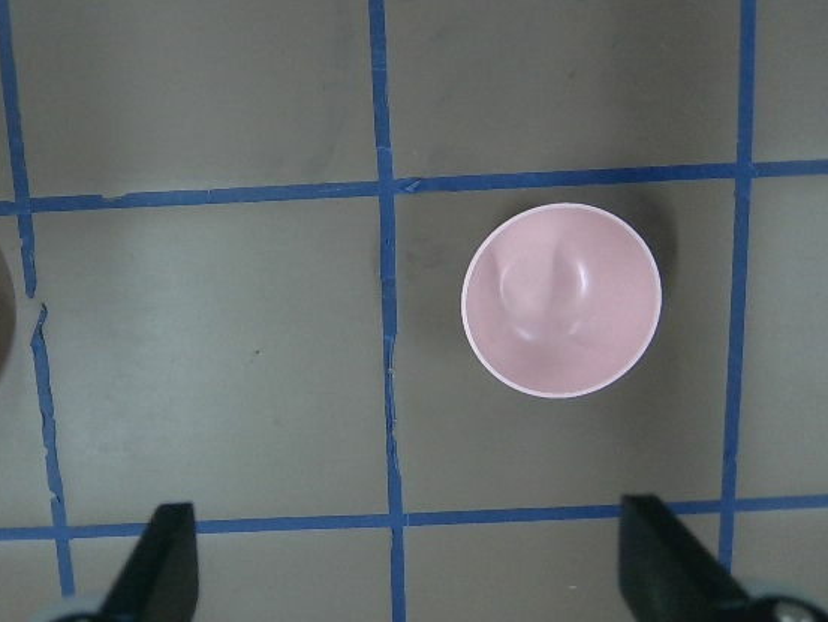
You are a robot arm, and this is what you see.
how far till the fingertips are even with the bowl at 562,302 0.307m
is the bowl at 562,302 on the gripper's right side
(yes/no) Yes
